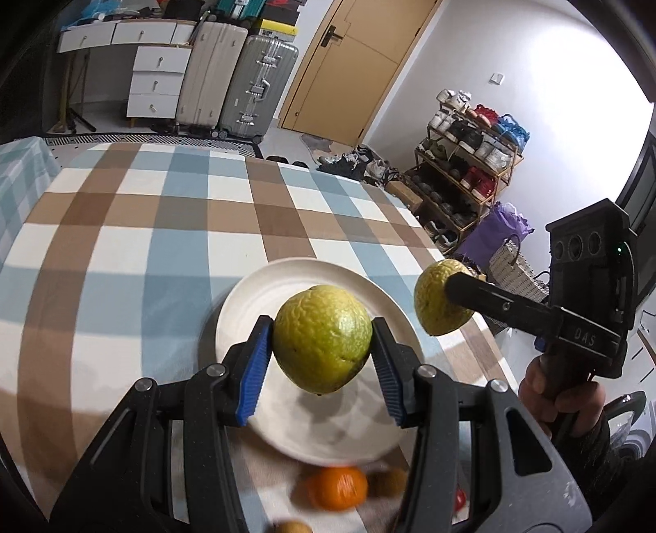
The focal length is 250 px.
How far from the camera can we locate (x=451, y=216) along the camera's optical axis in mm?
1667

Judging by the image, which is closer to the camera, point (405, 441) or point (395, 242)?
point (405, 441)

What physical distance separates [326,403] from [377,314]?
133 millimetres

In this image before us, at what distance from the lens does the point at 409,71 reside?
2.147 m

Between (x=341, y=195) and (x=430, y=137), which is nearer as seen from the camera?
(x=341, y=195)

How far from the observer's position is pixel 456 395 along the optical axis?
0.201 feet

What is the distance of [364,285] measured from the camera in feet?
1.041

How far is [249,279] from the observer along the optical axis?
0.803ft

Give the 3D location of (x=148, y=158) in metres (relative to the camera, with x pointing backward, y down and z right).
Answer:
(-0.351, -0.178, -0.311)

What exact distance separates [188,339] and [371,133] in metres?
3.026

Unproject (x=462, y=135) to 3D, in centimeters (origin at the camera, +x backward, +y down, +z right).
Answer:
(-146.6, -88.9, 102.4)

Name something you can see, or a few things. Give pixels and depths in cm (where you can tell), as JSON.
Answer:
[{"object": "checked cloth", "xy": [144, 246], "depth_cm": 24.3}, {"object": "wrinkled green guava", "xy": [323, 338], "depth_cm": 10.9}, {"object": "orange", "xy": [337, 488]}]

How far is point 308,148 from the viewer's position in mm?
2177

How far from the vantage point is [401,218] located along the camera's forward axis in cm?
58.6

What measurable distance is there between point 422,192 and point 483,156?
595 mm

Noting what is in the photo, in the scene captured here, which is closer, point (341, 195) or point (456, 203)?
point (341, 195)

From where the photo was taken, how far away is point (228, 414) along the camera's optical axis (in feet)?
0.204

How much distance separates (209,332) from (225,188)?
253 millimetres
